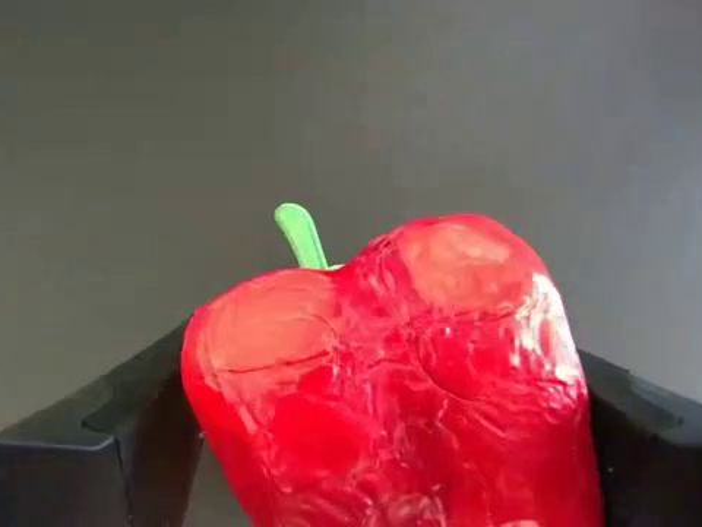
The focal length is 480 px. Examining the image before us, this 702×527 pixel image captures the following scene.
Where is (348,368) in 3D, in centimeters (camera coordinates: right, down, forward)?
(0.0, 1.5, 6.9)

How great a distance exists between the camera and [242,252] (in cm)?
14.5

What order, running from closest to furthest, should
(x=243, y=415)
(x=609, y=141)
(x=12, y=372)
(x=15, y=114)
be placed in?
1. (x=243, y=415)
2. (x=12, y=372)
3. (x=15, y=114)
4. (x=609, y=141)

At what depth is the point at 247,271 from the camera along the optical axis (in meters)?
0.143

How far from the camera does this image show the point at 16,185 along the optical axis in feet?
0.461

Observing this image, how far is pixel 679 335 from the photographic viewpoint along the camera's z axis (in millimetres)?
158

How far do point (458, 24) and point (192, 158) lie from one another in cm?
11.4

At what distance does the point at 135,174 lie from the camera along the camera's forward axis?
5.80 inches

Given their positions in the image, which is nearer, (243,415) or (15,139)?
(243,415)

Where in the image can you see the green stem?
[302, 233]

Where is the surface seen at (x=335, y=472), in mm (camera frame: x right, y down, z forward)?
(-2, 29, 66)

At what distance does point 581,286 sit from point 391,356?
11.2cm

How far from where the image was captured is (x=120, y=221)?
14.2 centimetres

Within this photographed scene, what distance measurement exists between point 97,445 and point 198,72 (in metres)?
0.141

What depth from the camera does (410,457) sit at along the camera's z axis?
0.068 m

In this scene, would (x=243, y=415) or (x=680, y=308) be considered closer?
(x=243, y=415)

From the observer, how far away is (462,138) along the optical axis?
0.170 metres

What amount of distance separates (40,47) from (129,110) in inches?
1.59
